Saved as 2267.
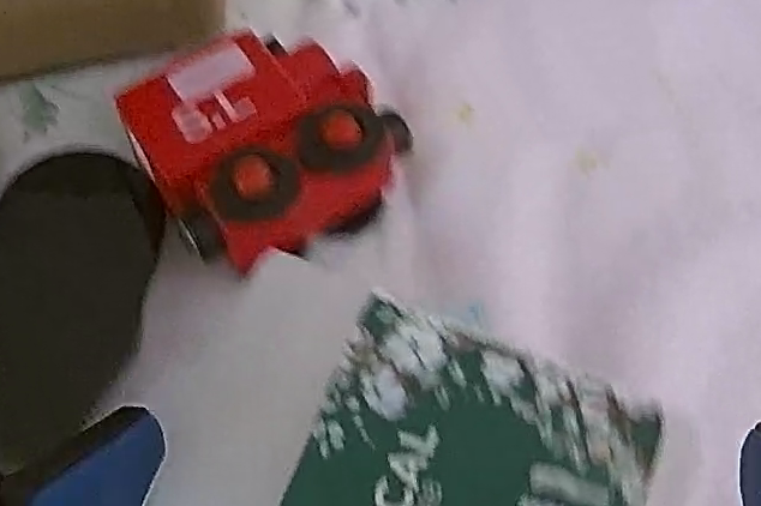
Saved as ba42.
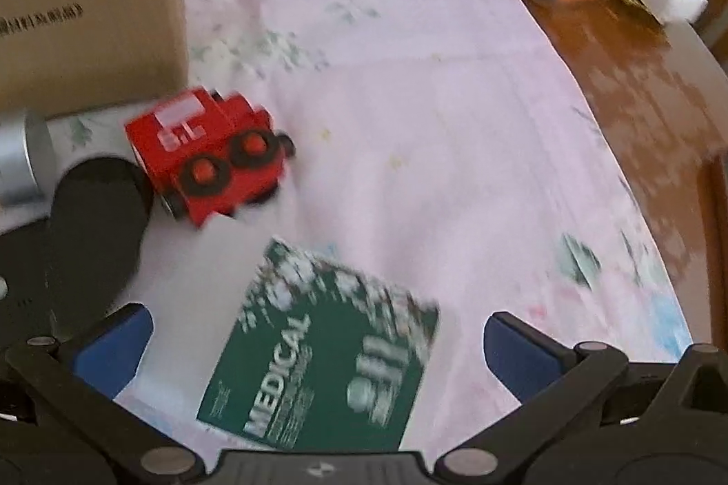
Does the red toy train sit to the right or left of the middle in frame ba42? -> left
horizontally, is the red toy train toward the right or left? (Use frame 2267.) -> left
